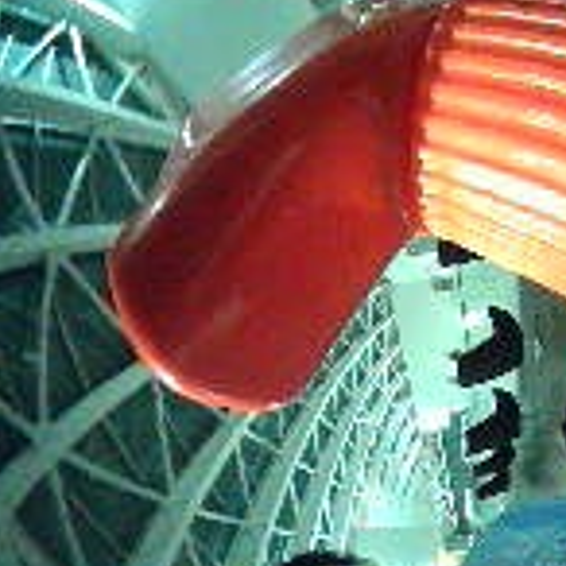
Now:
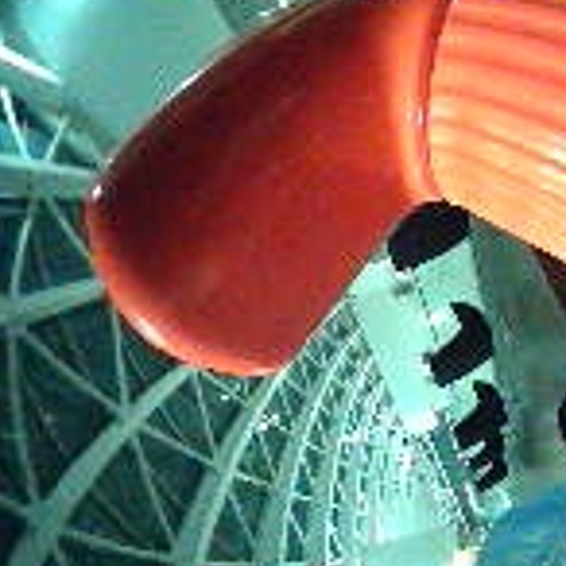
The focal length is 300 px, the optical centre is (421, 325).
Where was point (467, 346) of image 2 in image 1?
[495, 353]
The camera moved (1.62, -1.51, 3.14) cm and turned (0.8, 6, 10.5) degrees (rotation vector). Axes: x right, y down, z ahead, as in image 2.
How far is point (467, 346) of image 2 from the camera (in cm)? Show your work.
In image 1: (495, 353)
Lens distortion: small
Corrected for the turn = (495, 353) rotated by (-0.8, -6, -10.5) degrees = (467, 346)
Shift in x = 467 - 467 = 0 px, too small to triangulate
Estimated depth ≈ 328.4 cm
